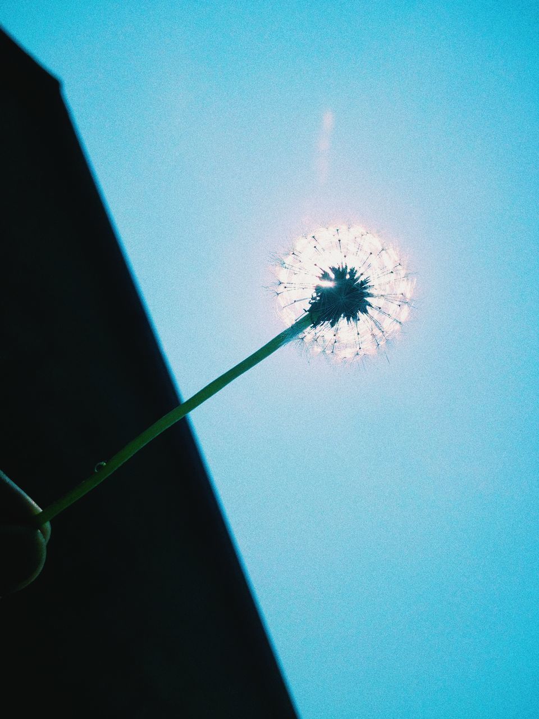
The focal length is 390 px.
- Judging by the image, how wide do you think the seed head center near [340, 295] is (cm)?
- 2.1 cm
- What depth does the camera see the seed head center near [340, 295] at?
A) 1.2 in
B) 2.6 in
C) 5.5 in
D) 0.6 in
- C)
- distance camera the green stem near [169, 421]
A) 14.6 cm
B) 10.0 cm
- B)
